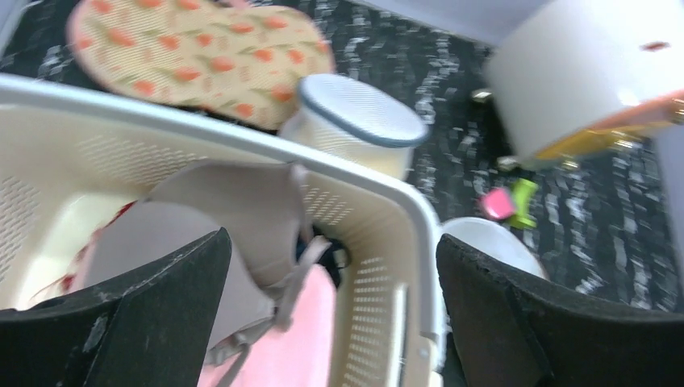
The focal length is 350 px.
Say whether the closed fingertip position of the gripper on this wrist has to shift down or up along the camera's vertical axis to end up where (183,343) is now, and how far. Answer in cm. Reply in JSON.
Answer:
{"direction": "down", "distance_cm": 2.6}

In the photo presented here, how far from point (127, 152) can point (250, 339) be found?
7.45 inches

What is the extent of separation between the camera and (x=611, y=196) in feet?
2.083

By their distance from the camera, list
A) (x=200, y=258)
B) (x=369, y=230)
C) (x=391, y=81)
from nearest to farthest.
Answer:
1. (x=200, y=258)
2. (x=369, y=230)
3. (x=391, y=81)

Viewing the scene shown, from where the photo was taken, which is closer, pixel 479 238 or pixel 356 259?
pixel 356 259

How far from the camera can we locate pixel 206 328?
4.85 inches

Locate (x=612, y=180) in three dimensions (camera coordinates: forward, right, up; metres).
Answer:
(0.647, 0.520, 0.031)

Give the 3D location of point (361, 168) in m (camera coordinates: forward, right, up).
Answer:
(0.278, 0.021, 0.023)

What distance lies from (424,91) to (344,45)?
0.152 meters

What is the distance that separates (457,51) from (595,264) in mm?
436

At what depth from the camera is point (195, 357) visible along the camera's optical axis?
0.114 metres

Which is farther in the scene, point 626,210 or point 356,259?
point 626,210

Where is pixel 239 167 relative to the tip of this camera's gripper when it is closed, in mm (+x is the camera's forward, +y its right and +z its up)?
(139, -77, 43)

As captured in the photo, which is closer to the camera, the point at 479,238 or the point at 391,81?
the point at 479,238

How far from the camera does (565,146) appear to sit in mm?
440

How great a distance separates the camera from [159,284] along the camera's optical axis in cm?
9.1

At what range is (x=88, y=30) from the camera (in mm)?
397

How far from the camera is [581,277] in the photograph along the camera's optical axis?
561mm

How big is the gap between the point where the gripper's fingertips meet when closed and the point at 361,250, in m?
0.256

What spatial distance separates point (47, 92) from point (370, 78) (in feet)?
1.392

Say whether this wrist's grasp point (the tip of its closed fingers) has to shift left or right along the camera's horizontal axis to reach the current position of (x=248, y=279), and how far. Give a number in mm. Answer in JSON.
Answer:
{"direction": "left", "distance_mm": 68}

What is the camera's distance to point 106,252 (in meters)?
0.285

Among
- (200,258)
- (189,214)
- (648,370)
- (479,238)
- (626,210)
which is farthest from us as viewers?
(626,210)

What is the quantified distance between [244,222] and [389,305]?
0.155m

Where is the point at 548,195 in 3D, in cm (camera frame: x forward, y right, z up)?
(59.1, 36.4, 0.2)

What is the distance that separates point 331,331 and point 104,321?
0.865ft

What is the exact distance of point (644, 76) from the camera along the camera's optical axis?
371 mm
